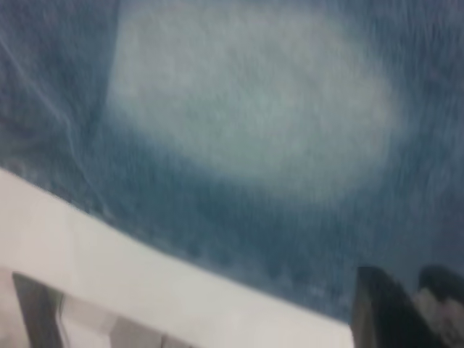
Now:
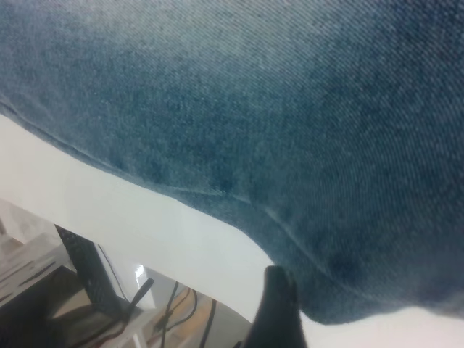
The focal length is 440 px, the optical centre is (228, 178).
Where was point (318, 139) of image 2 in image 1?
[342, 246]
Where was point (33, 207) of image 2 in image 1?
[80, 293]
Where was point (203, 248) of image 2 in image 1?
[238, 327]
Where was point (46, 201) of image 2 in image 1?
[97, 287]
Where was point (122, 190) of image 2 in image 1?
[177, 279]
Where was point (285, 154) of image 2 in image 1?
[319, 254]
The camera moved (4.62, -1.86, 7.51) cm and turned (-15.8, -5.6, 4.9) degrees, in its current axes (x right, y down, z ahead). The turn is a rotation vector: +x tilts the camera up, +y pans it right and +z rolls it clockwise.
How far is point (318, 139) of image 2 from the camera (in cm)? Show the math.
Match in image 1: (342, 246)
Lens distortion: small
With the camera's turn undone = (342, 246) rotated by (15.8, 5.6, -4.9) degrees = (390, 112)
Parallax in x = 390 - 318 = 72 px
Pixels from centre = 390 - 228 = 162 px
Depth = (focal length * move right - pixels from centre * move ahead) / parallax = (440 * 4.62 - 162 * 7.51) / 72 = (2032.8 - 1216.62) / 72 = 816.18 / 72 = 11.3 cm
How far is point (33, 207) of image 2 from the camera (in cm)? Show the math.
Match in image 1: (80, 293)
Lens distortion: small
With the camera's turn undone = (80, 293) rotated by (15.8, 5.6, -4.9) degrees = (136, 177)
Parallax in x = 136 - 33 = 103 px
Pixels from centre = 136 - 228 = -92 px
Depth = (focal length * move right - pixels from centre * move ahead) / parallax = (440 * 4.62 - (-92) * 7.51) / 103 = (2032.8 - (-690.92)) / 103 = 2723.72 / 103 = 26.4 cm
